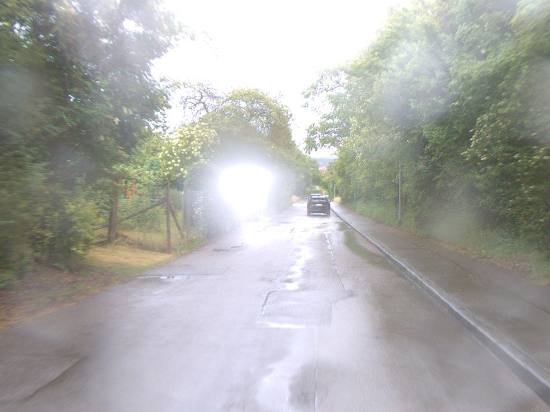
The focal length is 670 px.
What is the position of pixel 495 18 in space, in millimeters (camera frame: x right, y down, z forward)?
(3298, -2688, 9772)

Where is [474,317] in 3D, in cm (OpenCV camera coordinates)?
(229, 122, 757)

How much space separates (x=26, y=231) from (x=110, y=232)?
9.24 m

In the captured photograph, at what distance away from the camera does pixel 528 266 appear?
1086 centimetres

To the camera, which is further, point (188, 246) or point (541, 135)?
point (188, 246)

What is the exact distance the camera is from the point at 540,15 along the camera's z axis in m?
5.79

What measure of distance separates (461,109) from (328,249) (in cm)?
632

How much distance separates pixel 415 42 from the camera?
16.8 meters

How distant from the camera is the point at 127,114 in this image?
11.3 meters

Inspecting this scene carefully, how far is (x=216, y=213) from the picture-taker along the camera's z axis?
899 inches

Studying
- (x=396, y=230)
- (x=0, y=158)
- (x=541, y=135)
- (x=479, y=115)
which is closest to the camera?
(x=0, y=158)

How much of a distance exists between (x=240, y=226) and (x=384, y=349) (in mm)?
24147

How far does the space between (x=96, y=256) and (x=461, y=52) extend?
7.95 m

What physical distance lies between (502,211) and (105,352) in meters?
8.61

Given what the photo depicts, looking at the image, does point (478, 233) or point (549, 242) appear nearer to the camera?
point (549, 242)

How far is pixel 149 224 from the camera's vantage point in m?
19.3

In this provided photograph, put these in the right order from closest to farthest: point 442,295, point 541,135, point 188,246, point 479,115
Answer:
point 442,295
point 541,135
point 479,115
point 188,246

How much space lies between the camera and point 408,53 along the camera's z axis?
55.7 ft

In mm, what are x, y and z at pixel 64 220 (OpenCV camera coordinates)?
(-3348, 210, 10977)

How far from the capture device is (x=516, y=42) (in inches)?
395

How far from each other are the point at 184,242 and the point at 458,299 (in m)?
9.80

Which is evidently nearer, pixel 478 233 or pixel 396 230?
pixel 478 233

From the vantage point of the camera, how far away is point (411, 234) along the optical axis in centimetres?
2193
